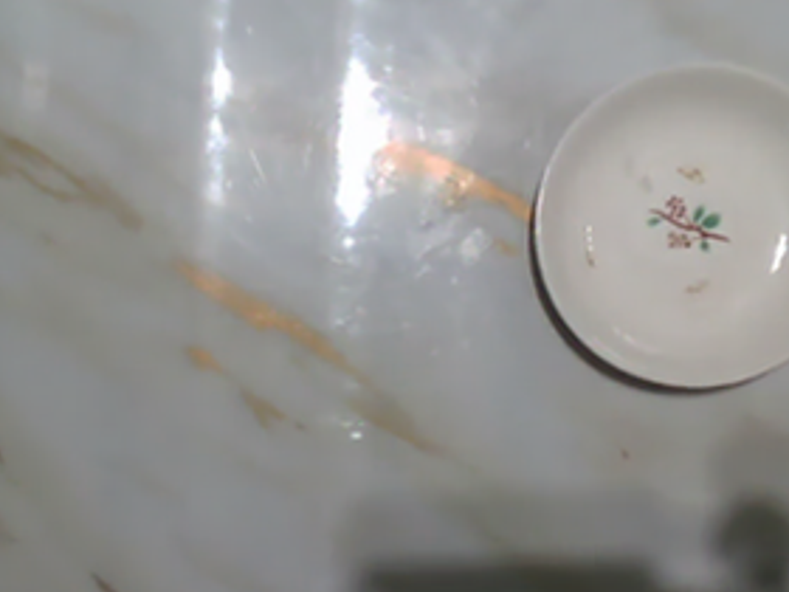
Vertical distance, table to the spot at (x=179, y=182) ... 0 centimetres.
